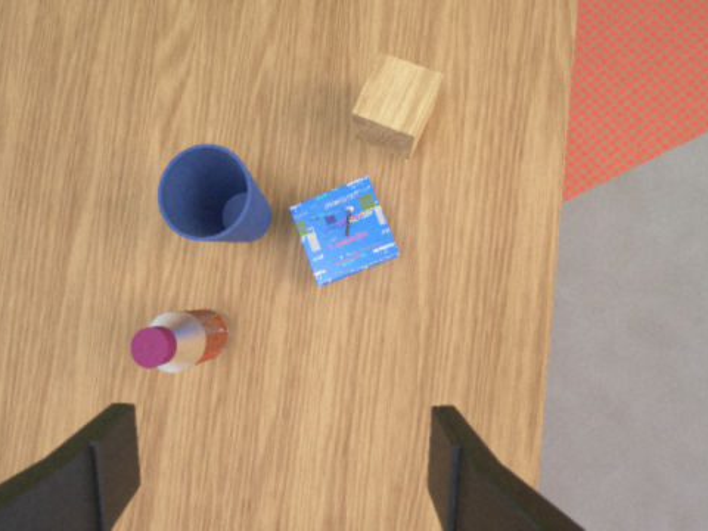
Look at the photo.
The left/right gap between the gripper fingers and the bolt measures 3.2 cm to the right.
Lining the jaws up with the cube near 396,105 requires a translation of 6.9 cm to the right and 14.1 cm up.
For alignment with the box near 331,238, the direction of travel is right.
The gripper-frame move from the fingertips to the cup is 9.5 cm to the left, 6.8 cm up and 28.0 cm forward.
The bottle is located 22.3 cm from the end effector's fingertips.
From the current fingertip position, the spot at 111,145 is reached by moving 22.0 cm to the left, 12.4 cm up and 34.1 cm forward.
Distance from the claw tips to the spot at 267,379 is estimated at 28.7 cm.
